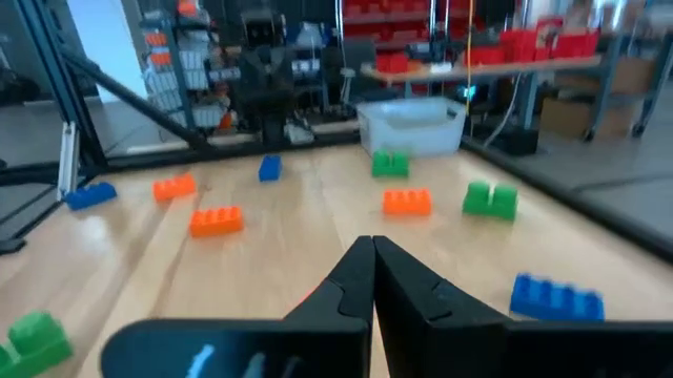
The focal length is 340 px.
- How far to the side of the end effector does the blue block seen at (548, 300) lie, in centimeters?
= right: 16.0
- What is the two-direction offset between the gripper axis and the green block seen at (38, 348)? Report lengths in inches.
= left: 9.6; down: 6.0
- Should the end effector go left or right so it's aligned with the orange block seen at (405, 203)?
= right
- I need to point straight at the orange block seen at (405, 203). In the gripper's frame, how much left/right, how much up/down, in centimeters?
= right: 7.7; down: 11.8
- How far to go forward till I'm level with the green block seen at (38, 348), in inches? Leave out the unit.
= 4.2
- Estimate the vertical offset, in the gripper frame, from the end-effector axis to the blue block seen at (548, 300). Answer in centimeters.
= down: 12.4
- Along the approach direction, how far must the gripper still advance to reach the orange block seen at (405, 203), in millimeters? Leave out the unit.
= 318
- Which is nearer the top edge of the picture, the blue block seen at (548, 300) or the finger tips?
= the finger tips
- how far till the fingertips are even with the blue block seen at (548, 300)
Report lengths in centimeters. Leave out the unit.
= 12.9
